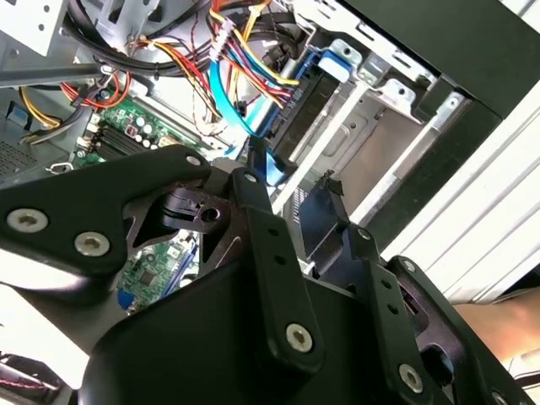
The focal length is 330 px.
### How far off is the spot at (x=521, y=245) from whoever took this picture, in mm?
375 mm

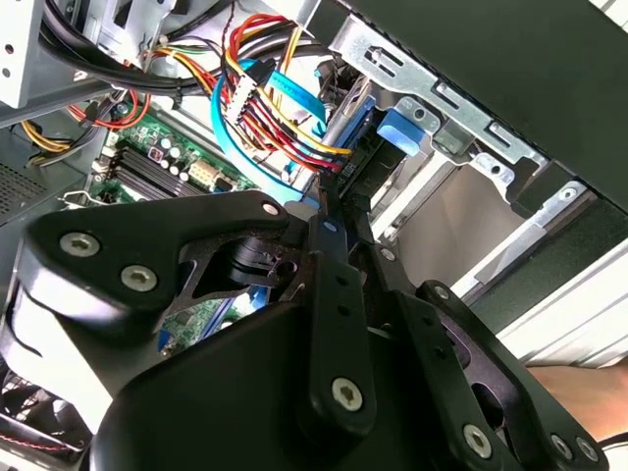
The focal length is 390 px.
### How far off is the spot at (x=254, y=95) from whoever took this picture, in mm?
137 mm

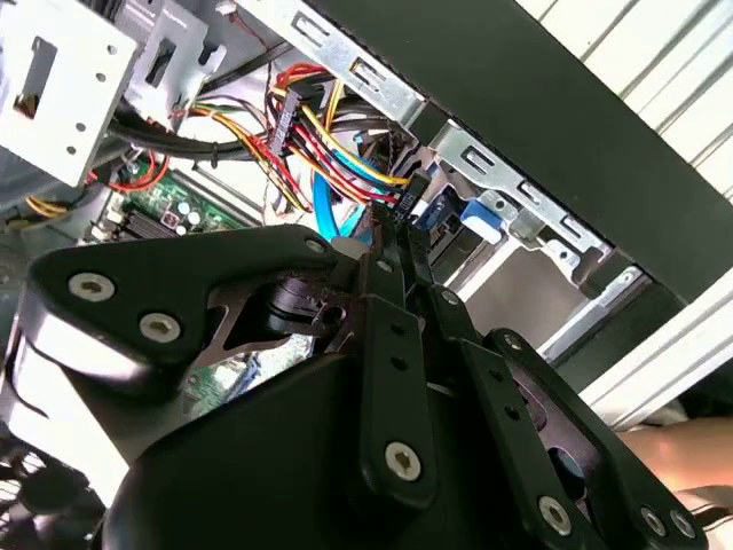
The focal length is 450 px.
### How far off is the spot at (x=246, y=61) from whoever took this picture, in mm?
299 mm

